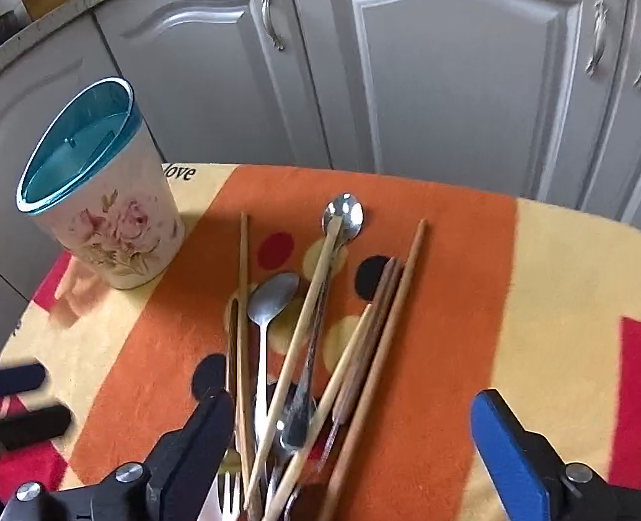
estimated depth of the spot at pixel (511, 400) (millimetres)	184
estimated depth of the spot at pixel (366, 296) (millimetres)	248
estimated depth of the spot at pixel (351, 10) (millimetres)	448
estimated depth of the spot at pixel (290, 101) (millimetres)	618
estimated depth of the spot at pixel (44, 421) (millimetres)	119
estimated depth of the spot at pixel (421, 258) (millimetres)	259
